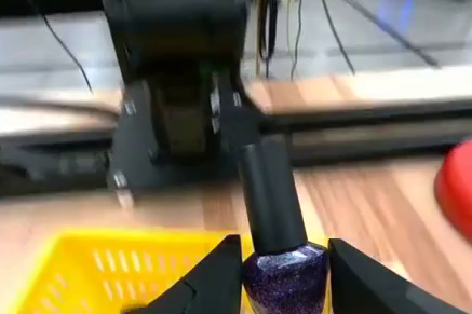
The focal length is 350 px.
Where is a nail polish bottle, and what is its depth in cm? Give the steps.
Location: (286, 267)
Edge pixels: (254, 251), (323, 247)
Size in pixels = √((323 − 254)² + (251 − 247)²) = 69 px
Real size ≈ 1.9 cm
Depth = focal length × real size ÷ size in pixels = 350 × 1.9 ÷ 69 = 9.6 cm
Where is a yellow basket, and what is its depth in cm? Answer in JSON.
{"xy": [106, 270], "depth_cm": 19.5}
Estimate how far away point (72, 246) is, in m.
0.185
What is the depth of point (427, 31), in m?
2.980
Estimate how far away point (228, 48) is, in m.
0.224
